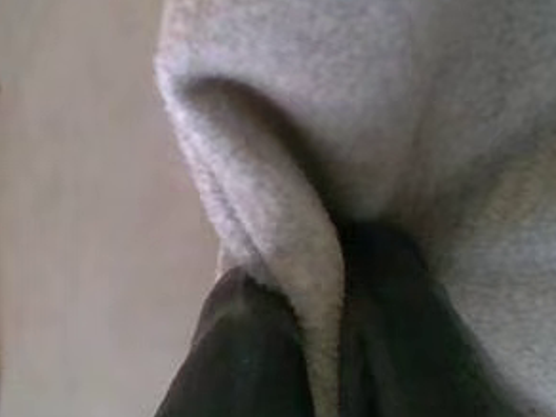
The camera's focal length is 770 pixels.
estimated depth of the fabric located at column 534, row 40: 77 mm.
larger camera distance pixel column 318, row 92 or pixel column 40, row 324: Pixel column 40, row 324.
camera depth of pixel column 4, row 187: 773 mm.
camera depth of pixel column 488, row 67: 78 mm.
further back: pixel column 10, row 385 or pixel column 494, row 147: Pixel column 10, row 385.
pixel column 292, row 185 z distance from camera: 69 mm.
